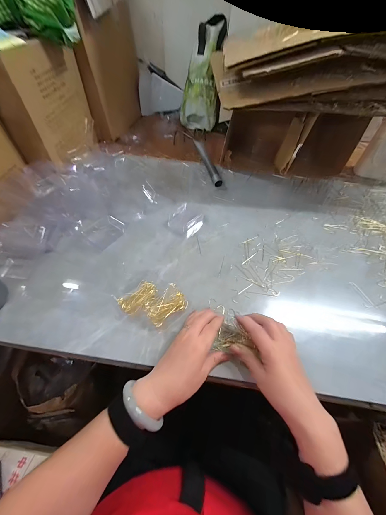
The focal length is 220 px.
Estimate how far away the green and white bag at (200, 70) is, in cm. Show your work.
Opposite edges: (213, 14), (199, 130)
Real size ≈ 40.7 cm
Size in the image = √((213 - 199)² + (130 - 14)²) = 117 px
Depth = focal length · real size / size in the image = 220 · 40.7 / 117 = 76.5 cm
